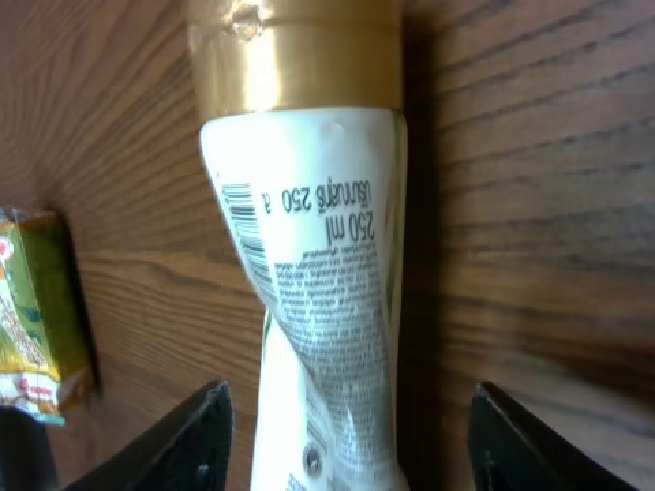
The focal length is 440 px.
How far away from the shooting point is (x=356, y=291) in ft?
0.288

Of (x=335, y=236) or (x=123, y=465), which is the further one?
(x=335, y=236)

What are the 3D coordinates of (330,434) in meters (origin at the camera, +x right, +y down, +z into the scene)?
(0.001, 0.043, 0.101)

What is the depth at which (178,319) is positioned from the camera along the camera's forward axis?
227 mm

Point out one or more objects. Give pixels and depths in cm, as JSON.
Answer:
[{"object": "gold cap", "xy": [295, 55], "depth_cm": 8.2}]

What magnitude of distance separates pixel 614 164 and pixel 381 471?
0.270 feet

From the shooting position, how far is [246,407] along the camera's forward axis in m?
0.199

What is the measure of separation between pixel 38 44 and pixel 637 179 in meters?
0.335

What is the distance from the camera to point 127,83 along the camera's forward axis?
0.215 m

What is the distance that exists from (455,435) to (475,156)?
0.079 metres

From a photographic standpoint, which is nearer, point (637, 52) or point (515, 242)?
point (637, 52)

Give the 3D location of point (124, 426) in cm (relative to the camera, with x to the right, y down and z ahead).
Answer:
(-14.0, 12.6, 31.4)

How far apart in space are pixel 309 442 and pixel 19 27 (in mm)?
338

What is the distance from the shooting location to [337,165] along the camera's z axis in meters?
0.083

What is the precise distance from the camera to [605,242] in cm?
8.9

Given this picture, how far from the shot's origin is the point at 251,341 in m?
0.185

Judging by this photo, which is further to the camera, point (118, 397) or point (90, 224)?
point (118, 397)

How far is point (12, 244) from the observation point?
0.282m
